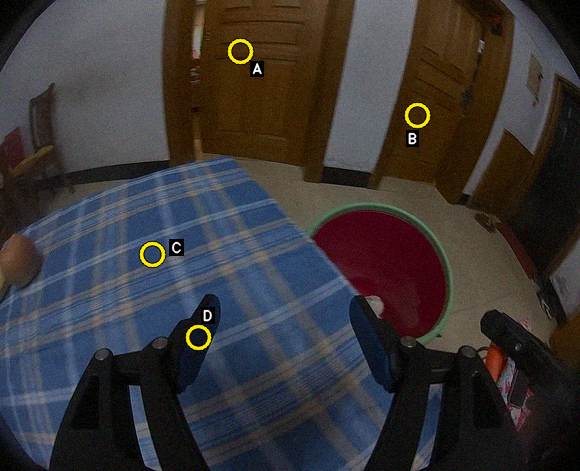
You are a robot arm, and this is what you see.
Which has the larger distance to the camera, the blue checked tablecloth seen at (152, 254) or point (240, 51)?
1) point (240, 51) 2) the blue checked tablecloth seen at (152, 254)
1
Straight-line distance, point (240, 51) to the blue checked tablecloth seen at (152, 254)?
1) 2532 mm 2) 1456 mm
2
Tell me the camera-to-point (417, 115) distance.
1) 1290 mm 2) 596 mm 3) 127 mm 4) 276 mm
1
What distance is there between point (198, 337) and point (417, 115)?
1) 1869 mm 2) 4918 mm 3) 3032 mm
1
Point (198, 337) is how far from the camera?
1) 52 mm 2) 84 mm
2
